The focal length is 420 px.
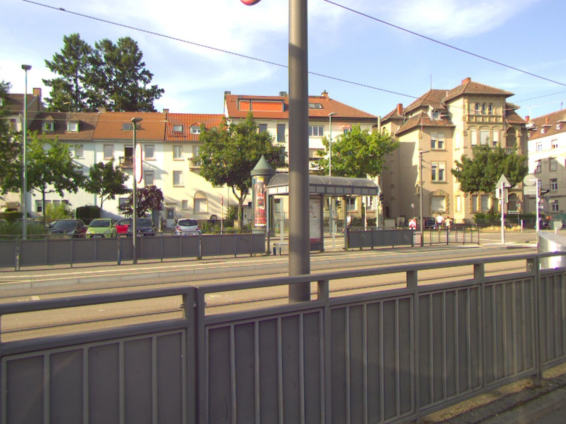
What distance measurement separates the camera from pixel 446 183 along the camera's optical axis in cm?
5528

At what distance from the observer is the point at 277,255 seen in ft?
46.5

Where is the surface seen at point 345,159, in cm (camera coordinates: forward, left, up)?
(3937, -562, 468)

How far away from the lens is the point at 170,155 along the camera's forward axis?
1874 inches

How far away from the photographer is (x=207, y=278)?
10372mm

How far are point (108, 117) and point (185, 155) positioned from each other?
11.1 meters

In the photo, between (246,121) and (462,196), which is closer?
(246,121)

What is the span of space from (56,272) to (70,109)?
46534 mm

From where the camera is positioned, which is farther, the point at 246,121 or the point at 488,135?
the point at 488,135

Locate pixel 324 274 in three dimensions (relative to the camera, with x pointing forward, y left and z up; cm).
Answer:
(1113, -104, -158)

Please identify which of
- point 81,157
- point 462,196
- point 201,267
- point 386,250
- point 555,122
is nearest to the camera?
point 201,267

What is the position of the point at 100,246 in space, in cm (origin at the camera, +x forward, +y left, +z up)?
(1249, 570, -104)

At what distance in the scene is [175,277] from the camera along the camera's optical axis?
1043 cm

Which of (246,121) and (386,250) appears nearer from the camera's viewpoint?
(386,250)

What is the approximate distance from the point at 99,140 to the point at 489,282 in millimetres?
46204

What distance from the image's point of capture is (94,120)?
4755cm

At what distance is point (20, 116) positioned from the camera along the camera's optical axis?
43.9 metres

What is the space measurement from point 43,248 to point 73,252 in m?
0.85

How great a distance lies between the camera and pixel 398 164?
193 feet

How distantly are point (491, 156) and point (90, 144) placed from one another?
43501 mm

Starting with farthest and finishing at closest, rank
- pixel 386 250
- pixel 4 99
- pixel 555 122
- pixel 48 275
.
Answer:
1. pixel 555 122
2. pixel 4 99
3. pixel 386 250
4. pixel 48 275

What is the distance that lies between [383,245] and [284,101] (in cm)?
1763

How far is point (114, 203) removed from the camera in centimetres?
4613
